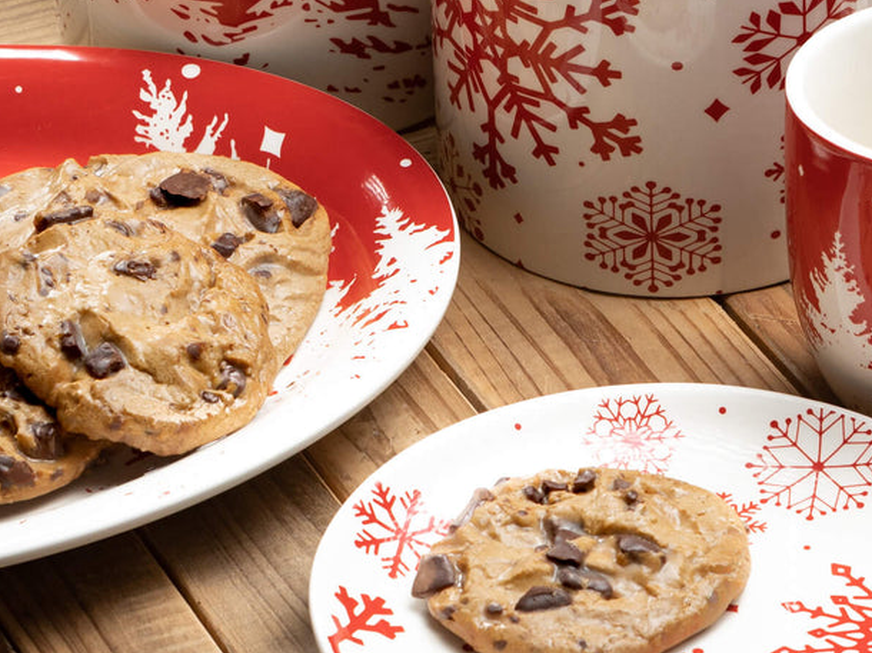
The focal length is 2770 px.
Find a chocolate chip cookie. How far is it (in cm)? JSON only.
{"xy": [586, 570], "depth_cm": 66.3}
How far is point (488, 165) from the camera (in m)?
0.787
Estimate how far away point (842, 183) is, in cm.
69.0
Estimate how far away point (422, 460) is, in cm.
70.0
